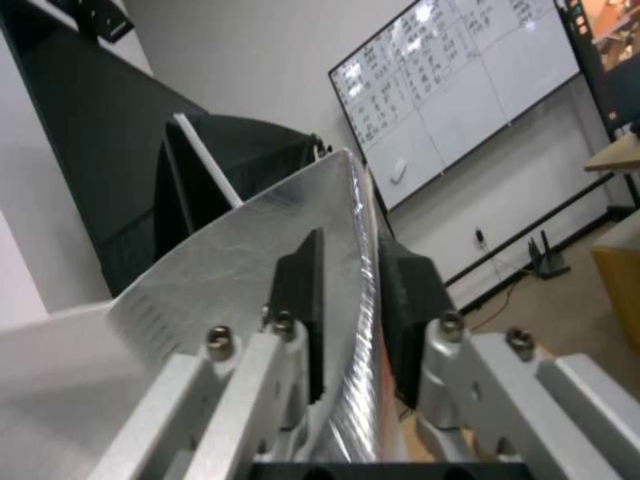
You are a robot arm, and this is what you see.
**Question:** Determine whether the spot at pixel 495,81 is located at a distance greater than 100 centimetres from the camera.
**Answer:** Yes

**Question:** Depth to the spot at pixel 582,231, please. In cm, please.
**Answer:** Around 253 centimetres

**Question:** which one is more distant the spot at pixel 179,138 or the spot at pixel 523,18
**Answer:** The spot at pixel 523,18

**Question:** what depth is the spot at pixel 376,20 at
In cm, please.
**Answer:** Around 251 centimetres

